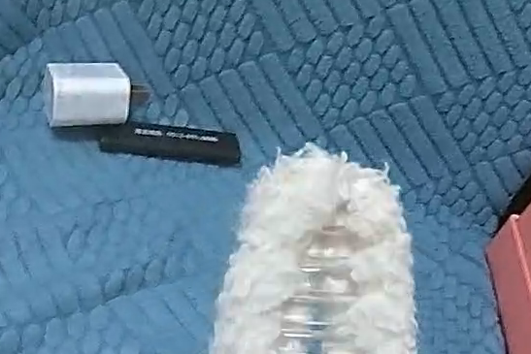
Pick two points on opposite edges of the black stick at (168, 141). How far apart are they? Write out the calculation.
Actual size ≈ 8.3 cm
Opposite edges: (103, 133), (241, 151)
Apparent size = √((241 − 103)² + (151 − 133)²) = 139 px
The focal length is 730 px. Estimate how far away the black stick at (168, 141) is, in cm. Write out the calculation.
Distance from the camera = focal length × actual size / apparent size = 730 × 8.3 / 139 = 43.6 cm
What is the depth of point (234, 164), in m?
0.431
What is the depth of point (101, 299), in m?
0.329
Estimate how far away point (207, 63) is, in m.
0.413
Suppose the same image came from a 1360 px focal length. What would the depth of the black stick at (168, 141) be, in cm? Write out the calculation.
Distance from the camera = focal length × actual size / apparent size = 1360 × 8.3 / 139 = 81.2 cm
